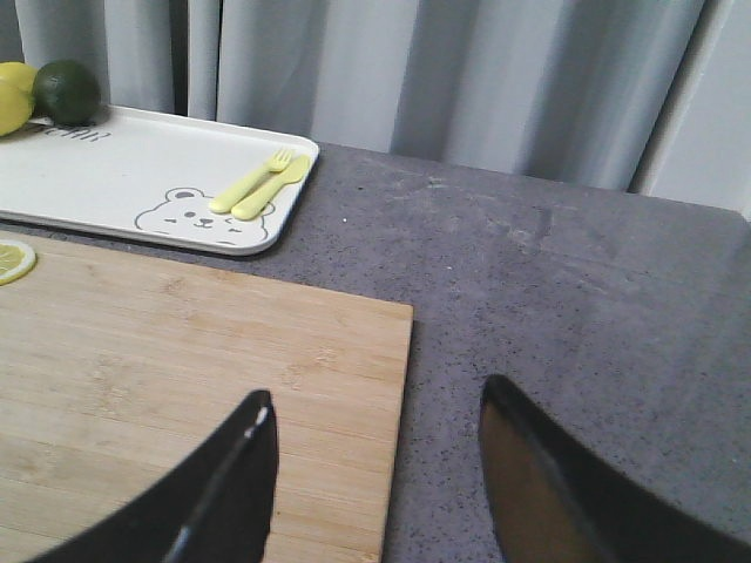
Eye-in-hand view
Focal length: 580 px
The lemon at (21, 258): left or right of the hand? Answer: left
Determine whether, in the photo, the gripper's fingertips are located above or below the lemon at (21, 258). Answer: below
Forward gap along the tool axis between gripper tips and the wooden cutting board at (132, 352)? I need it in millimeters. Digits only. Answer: 216
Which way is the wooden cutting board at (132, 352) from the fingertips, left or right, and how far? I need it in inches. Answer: 6.0 left
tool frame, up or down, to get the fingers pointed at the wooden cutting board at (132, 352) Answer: down
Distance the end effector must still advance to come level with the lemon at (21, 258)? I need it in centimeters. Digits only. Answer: 28.9
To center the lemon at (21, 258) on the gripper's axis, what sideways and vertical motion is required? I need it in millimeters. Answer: 253 left, 68 down
